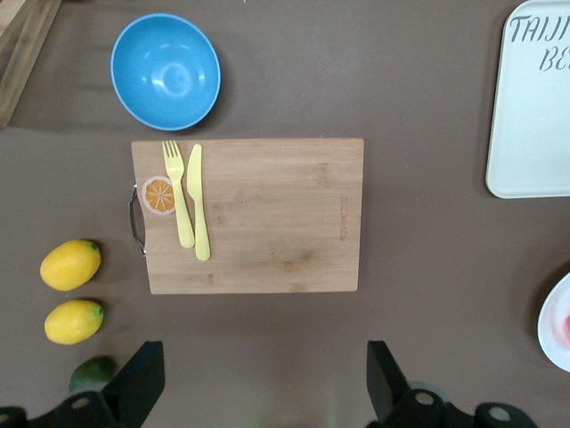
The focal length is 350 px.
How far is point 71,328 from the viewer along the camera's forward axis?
1.688 feet

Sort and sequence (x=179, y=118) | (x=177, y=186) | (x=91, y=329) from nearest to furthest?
1. (x=179, y=118)
2. (x=177, y=186)
3. (x=91, y=329)

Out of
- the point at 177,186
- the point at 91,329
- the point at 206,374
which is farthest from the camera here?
the point at 206,374

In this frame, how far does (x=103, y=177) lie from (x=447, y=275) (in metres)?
0.56

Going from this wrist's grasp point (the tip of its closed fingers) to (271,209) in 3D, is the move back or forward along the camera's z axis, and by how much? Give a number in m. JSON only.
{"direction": "forward", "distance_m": 0.350}

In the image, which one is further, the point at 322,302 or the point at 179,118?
the point at 322,302

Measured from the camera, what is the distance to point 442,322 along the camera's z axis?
58.5 centimetres

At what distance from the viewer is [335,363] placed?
602 mm

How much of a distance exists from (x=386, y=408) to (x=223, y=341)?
0.51 metres

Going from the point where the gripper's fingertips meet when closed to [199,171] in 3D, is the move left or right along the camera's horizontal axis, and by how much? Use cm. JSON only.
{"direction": "left", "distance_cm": 11.6}

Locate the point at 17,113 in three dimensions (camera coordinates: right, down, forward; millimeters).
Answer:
(-383, -148, 485)

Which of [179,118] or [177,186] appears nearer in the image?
[179,118]

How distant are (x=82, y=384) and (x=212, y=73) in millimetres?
511

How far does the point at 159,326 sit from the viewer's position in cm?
57.9

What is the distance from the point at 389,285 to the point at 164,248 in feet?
1.19

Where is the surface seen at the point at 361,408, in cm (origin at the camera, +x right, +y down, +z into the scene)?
(13.4, 35.0, 62.9)

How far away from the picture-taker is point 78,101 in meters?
0.48

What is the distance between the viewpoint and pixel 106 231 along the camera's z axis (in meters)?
0.53

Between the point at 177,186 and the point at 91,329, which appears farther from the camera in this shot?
the point at 91,329

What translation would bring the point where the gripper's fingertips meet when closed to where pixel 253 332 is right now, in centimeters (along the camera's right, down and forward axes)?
(-4.8, 13.1, 41.9)

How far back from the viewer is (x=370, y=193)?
0.52 metres

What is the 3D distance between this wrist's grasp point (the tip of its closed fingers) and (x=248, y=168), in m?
0.36

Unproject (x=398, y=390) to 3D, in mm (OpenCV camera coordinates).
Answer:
(36, 57, 113)

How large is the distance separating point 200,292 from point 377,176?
32.9cm

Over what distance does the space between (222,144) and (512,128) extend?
422mm

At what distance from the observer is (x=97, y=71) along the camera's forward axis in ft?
1.55

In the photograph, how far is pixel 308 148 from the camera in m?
0.49
